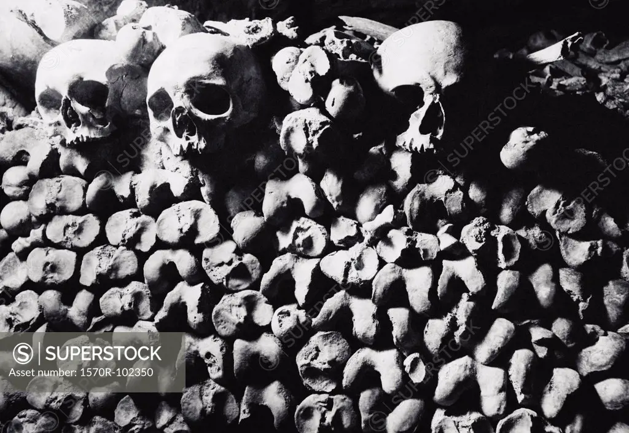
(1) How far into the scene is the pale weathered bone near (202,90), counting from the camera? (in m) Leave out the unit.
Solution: 1.038
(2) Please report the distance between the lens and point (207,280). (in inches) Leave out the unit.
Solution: 43.0
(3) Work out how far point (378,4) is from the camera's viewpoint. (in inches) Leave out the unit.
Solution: 42.8
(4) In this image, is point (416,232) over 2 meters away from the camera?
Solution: no
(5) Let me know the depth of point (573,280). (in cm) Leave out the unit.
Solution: 94.6
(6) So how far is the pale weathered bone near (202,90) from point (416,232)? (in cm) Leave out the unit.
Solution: 31.0
